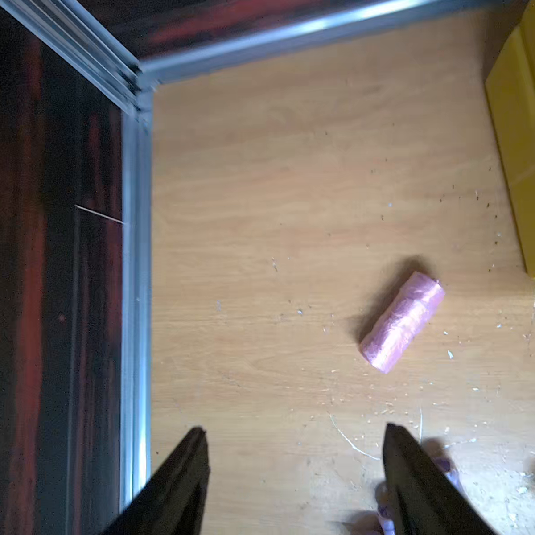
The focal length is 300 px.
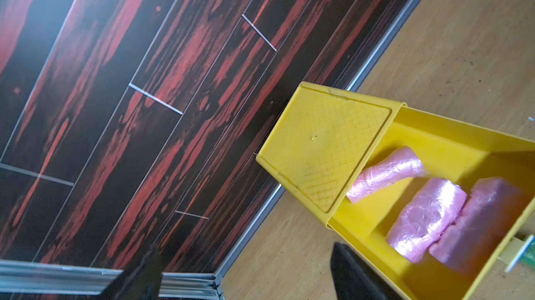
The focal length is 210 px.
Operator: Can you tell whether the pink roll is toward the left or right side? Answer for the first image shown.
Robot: Right
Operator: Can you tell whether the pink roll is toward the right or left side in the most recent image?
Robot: Right
